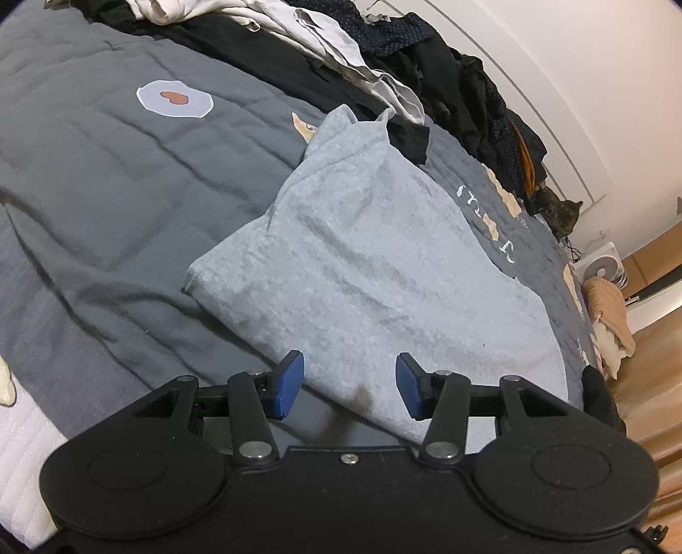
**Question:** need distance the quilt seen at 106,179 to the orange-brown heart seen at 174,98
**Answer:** about 110 mm

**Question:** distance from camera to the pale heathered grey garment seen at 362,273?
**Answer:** about 248 mm

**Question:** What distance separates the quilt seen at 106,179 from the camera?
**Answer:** about 144 mm

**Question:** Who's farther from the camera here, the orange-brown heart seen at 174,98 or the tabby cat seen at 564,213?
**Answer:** the tabby cat

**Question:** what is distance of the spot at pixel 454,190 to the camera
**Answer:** about 516 mm

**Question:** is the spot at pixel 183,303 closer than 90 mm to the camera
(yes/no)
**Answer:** no

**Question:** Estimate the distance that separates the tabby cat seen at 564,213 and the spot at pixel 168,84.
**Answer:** about 1633 mm

